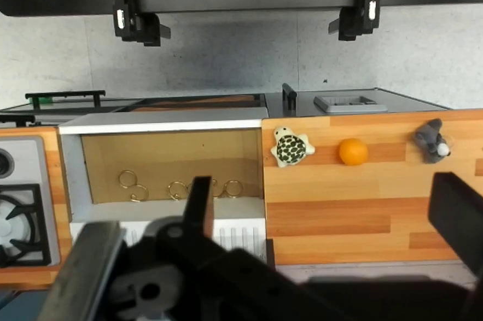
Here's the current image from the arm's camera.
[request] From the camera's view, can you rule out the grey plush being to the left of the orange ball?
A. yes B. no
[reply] A
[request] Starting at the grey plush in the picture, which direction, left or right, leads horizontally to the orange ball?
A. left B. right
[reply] A
